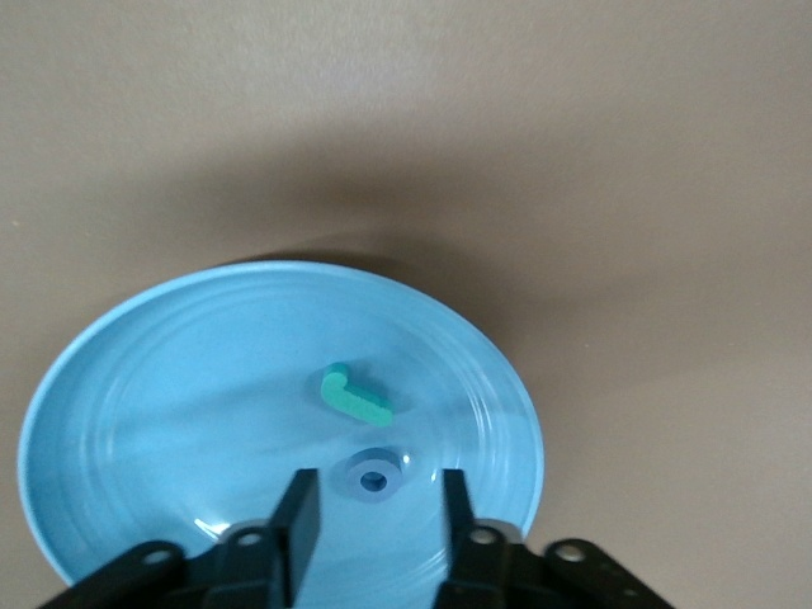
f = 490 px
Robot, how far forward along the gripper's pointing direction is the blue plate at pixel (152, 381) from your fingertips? 24 mm
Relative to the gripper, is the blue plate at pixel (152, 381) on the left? yes
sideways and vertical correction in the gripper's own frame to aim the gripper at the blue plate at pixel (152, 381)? 87 mm to the left / 33 mm up
